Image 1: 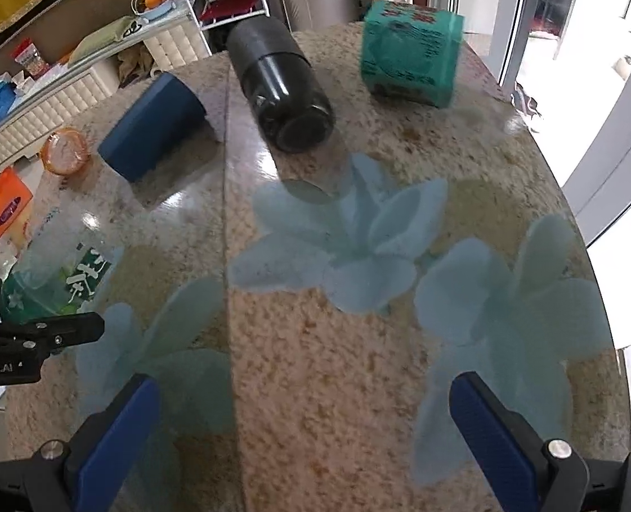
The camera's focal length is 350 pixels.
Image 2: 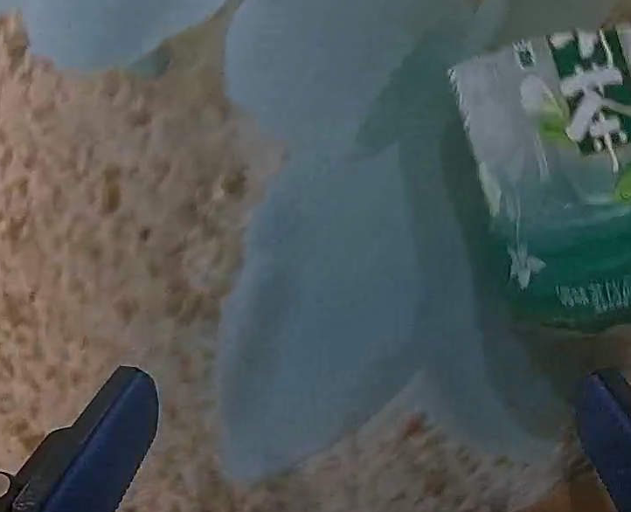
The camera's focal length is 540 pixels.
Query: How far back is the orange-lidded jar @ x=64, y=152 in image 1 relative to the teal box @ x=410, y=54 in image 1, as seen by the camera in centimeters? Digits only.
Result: 8.3
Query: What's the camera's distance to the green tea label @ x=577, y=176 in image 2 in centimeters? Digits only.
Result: 12.0
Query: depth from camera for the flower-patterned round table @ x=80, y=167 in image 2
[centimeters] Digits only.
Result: 15.2
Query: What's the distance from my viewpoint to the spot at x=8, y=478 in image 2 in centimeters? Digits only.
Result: 7.2
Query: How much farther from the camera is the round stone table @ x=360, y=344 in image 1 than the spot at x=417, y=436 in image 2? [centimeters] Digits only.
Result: 7.0
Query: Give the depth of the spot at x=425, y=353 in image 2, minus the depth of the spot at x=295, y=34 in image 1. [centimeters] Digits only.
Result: -25.2
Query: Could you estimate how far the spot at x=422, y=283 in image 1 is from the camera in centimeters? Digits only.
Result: 25.8
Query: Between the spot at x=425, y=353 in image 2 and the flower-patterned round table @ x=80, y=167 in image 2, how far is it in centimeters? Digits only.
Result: 12.5
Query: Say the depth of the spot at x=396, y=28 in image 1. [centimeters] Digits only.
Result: 25.6
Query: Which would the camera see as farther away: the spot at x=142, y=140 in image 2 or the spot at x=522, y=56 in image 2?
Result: spot at x=142, y=140 in image 2
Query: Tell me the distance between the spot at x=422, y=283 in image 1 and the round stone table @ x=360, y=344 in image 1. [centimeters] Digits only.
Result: 6.7
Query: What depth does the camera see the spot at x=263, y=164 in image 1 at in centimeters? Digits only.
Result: 32.8
